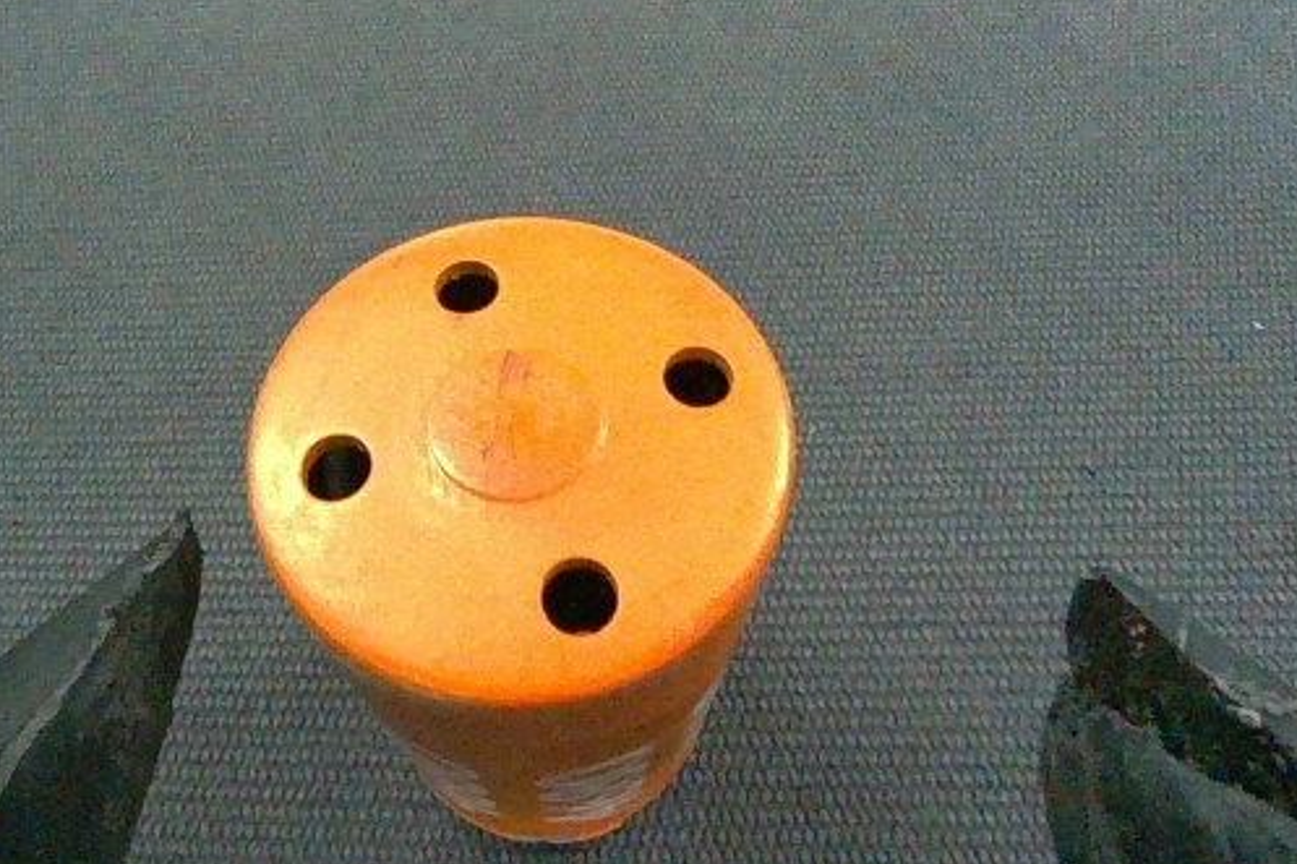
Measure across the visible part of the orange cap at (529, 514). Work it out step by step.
Actual span: about 4.1 cm
Edges: (342, 656), (761, 340)
Span in the image = sqrt((761 - 342)^2 + (656 - 340)^2) = 525 px
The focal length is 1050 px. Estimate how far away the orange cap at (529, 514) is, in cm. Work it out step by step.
Depth = focal length * actual span / span in the image = 1050 * 4.1 / 525 = 8.2 cm
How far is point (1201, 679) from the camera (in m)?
0.080
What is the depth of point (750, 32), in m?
0.236
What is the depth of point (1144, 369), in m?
0.179
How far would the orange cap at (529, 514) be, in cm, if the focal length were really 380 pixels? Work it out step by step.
Depth = focal length * actual span / span in the image = 380 * 4.1 / 525 = 3.0 cm
